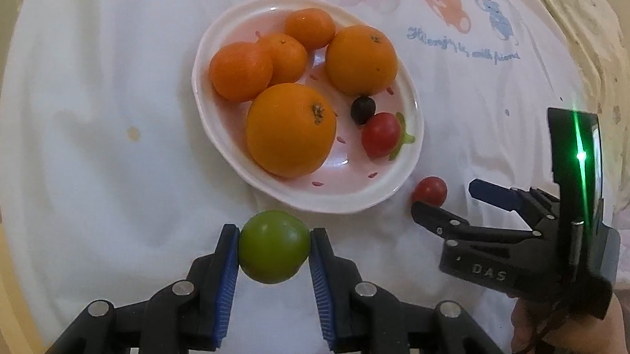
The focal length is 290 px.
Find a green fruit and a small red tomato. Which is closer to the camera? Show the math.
Green fruit: pixel (275, 241), depth ≈ 11.0 cm
Small red tomato: pixel (380, 134), depth ≈ 21.4 cm
Depths: 11.0 < 21.4
Closer to the camera: green fruit
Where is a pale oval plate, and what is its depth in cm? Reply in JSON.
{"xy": [352, 182], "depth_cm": 21.3}
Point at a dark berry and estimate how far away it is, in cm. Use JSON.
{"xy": [364, 107], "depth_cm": 22.6}
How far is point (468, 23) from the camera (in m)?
0.325
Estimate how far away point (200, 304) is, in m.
0.075
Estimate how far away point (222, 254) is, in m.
0.097
